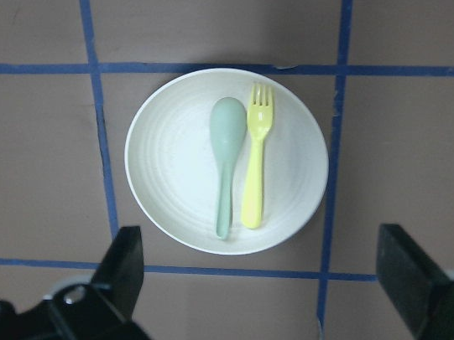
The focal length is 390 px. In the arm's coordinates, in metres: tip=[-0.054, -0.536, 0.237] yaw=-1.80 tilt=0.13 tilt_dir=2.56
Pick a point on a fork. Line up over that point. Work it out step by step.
Fork: pixel (262, 98)
Going straight down, the gripper lands at: (258, 101)
Offset right in the image ≈ 0.003 m
Offset up in the image ≈ 0.003 m
Image right, in the arm's axes = (cos(yaw), sin(yaw)) = (cos(-1.80), sin(-1.80)) = (-0.227, -0.974)
Image up, in the arm's axes = (-sin(yaw), cos(yaw)) = (0.974, -0.227)
Move = offset right × image right + offset up × image up = 0.003 × (-0.227, -0.974) + 0.003 × (0.974, -0.227) = (0.002, -0.004) m
Target = tip + move = (-0.054, -0.536) + (0.002, -0.004) = (-0.052, -0.540) m
Distance to move = √(0.002² + (-0.004)²) = 0.004 m
Lined up already (within 0.02 m)? 0.004 < 0.02, so yes
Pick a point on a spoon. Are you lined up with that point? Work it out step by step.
Spoon: pixel (228, 115)
Going straight down, the gripper lands at: (258, 101)
Offset right in the image ≈ -0.030 m
Offset up in the image ≈ -0.013 m
Image right, in the arm's axes = (cos(yaw), sin(yaw)) = (cos(-1.80), sin(-1.80)) = (-0.227, -0.974)
Image up, in the arm's axes = (-sin(yaw), cos(yaw)) = (0.974, -0.227)
Move = offset right × image right + offset up × image up = -0.030 × (-0.227, -0.974) + (-0.013) × (0.974, -0.227) = (-0.006, 0.032) m
Target = tip + move = (-0.054, -0.536) + (-0.006, 0.032) = (-0.060, -0.504) m
Distance to move = √((-0.006)² + 0.032²) = 0.033 m
Lined up (within 0.02 m)? 0.033 ≥ 0.02, so no
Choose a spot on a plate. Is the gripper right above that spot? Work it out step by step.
Plate: pixel (170, 168)
Going straight down, the gripper lands at: (258, 101)
Offset right in the image ≈ -0.093 m
Offset up in the image ≈ -0.075 m
Image right, in the arm's axes = (cos(yaw), sin(yaw)) = (cos(-1.80), sin(-1.80)) = (-0.227, -0.974)
Image up, in the arm's axes = (-sin(yaw), cos(yaw)) = (0.974, -0.227)
Move = offset right × image right + offset up × image up = -0.093 × (-0.227, -0.974) + (-0.075) × (0.974, -0.227) = (-0.052, 0.108) m
Target = tip + move = (-0.054, -0.536) + (-0.052, 0.108) = (-0.106, -0.428) m
Distance to move = √((-0.052)² + 0.108²) = 0.120 m
Lined up (within 0.02 m)? 0.120 ≥ 0.02, so no
